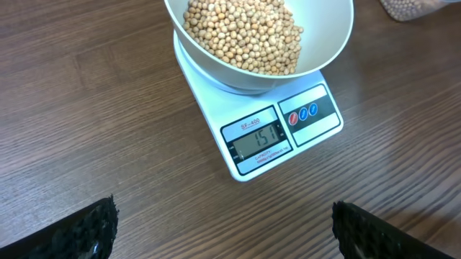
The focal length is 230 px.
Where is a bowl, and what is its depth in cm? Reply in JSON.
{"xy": [324, 16], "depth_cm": 23.3}
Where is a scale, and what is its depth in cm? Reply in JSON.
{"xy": [268, 124], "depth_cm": 25.4}
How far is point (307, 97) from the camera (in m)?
0.27
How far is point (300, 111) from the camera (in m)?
0.27
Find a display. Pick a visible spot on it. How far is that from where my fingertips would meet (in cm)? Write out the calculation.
Where the fingertips would meet: pixel (228, 212), depth ≈ 9.5 cm
Display: pixel (263, 137), depth ≈ 25.1 cm
Ahead = object depth − fingertip depth = 25.1 − 9.5 = 15.6 cm
Right of the fingertips ≈ 3.6 cm
Down from the fingertips ≈ -2.6 cm
Total distance = √(ahead² + right² + down²) = √(15.6² + 3.6² + (-2.6)²) = 16.2 cm
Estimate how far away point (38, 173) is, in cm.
21.8
